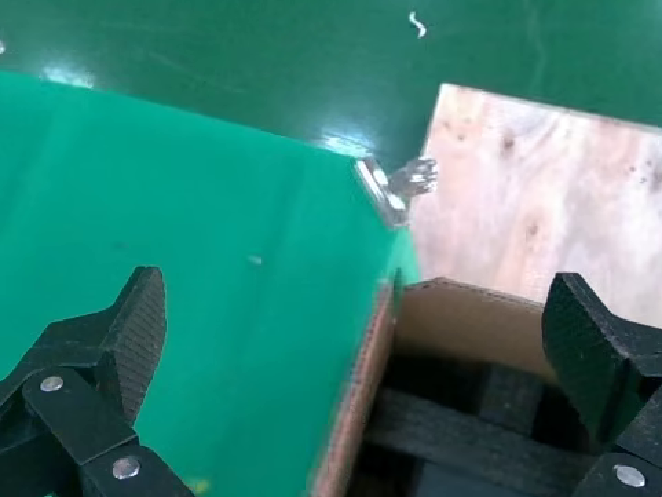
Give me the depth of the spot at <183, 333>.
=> Approximately 52.9 centimetres
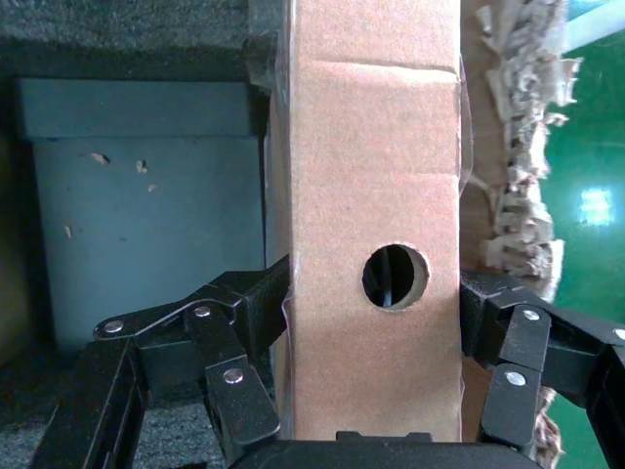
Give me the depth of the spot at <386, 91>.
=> Approximately 12.6 centimetres
